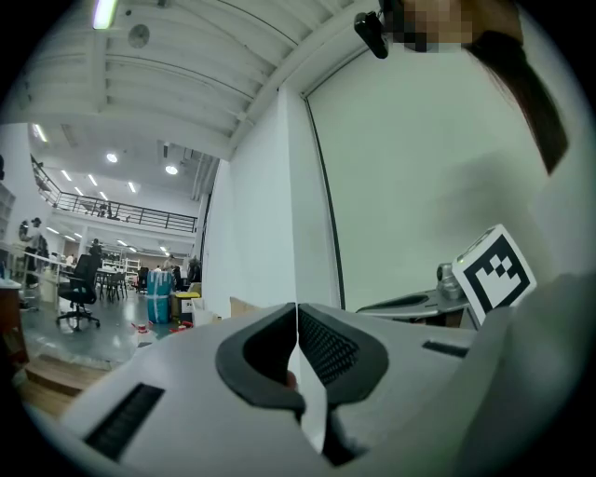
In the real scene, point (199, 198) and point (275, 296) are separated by 7.75 m, point to point.
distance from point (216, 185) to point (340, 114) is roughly 2.52 m
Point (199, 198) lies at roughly 6.19 m from the camera.
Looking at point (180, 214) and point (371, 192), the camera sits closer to point (371, 192).
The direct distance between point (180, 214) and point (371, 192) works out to 7.64 m.
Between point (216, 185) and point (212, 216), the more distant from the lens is point (216, 185).
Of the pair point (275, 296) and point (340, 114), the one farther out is point (340, 114).
